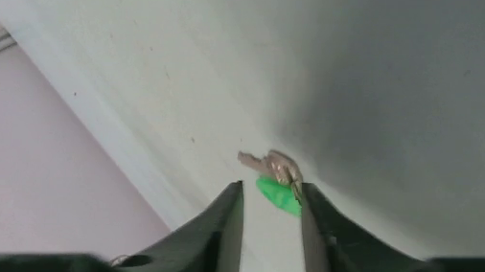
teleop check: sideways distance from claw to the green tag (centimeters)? Right by 0.4 centimeters.
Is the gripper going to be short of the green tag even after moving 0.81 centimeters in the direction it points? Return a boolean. True
